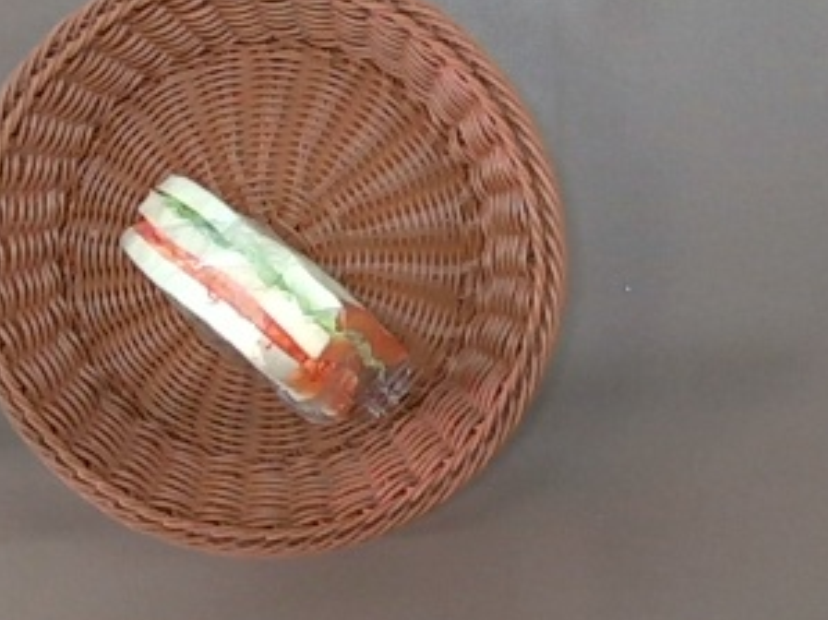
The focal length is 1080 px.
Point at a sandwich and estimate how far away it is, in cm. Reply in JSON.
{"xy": [270, 297], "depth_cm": 47.7}
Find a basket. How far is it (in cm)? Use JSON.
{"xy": [78, 137], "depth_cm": 55.0}
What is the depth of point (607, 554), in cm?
58.5
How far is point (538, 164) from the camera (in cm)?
51.4
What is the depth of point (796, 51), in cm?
56.5
